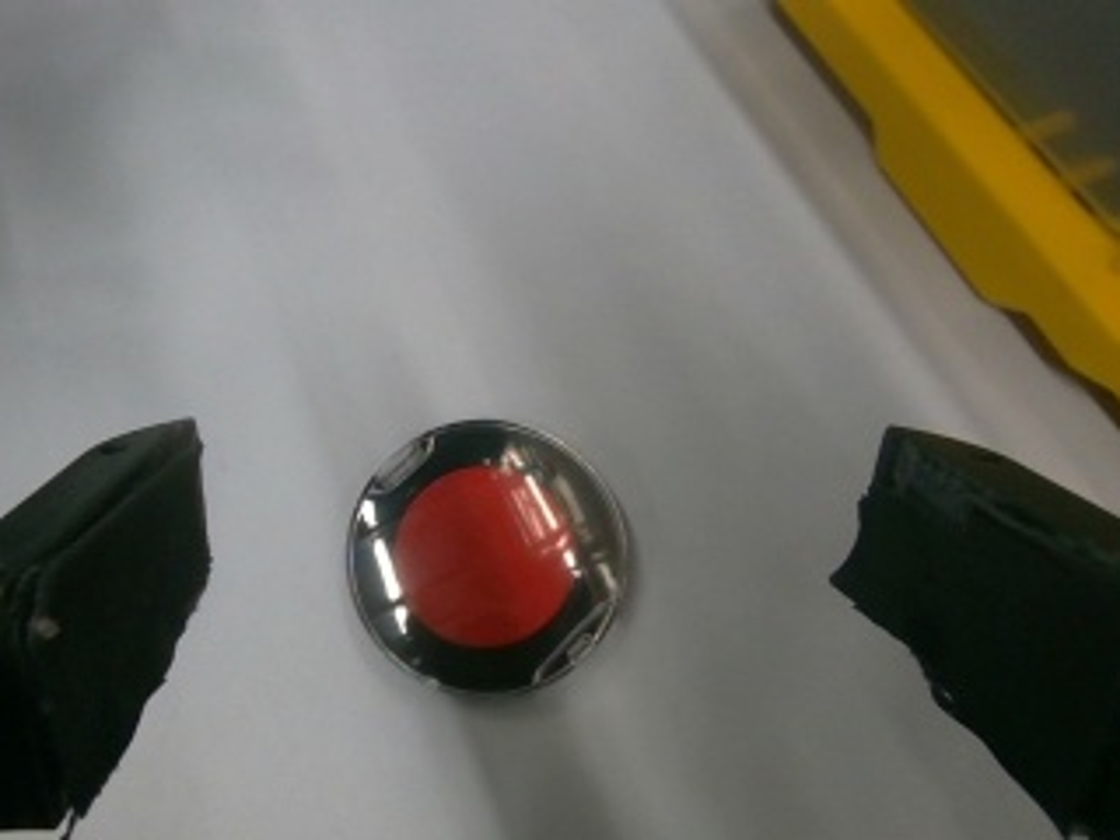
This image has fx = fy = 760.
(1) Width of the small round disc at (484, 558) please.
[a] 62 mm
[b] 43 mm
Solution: a
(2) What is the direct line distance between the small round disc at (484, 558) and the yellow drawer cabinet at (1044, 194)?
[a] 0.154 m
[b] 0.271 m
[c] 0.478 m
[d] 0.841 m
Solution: a
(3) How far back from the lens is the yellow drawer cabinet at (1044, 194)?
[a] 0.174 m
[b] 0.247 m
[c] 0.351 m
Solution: a
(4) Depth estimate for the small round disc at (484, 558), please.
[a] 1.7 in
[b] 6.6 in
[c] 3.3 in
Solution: b
